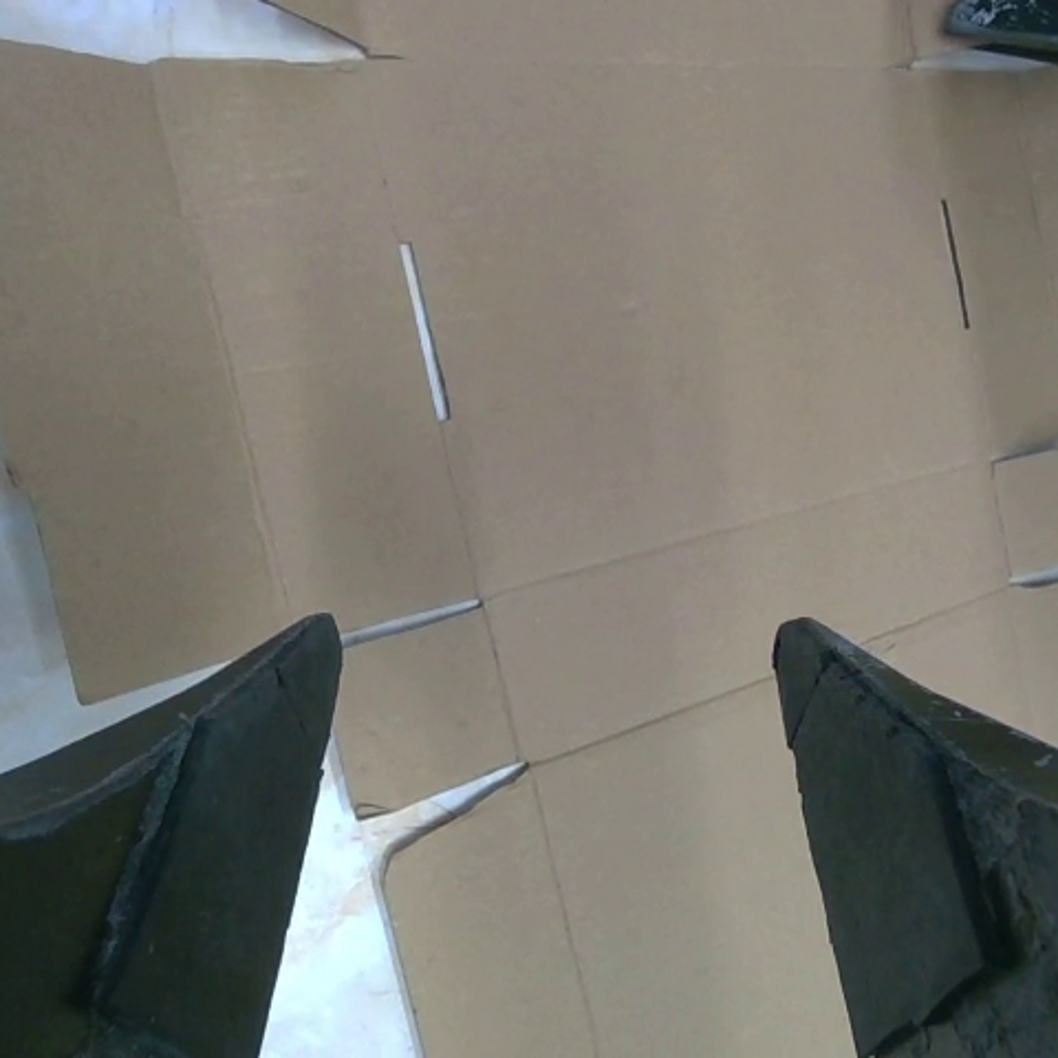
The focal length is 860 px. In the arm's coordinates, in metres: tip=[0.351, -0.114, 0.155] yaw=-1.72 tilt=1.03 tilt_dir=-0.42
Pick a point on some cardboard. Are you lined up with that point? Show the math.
Cardboard: at (779, 296)
Going straight down, the gripper lands at: (397, 630)
Offset right in the picture ≈ 0.154 m
Offset up in the picture ≈ 0.133 m
Picture right, in the arm's axes = (cos(yaw), sin(yaw)) = (cos(-1.72), sin(-1.72)) = (-0.149, -0.989)
Picture up, in the arm's axes = (-sin(yaw), cos(yaw)) = (0.989, -0.149)
Move = offset right · picture right + offset up · picture up = 0.154 · (-0.149, -0.989) + 0.133 · (0.989, -0.149) = (0.109, -0.172) m
Target = tip + move = (0.351, -0.114) + (0.109, -0.172) = (0.460, -0.286) m
Length of the move = √(0.109² + (-0.172)²) = 0.204 m
Lined up (within 0.02 m)? 0.204 ≥ 0.02, so no
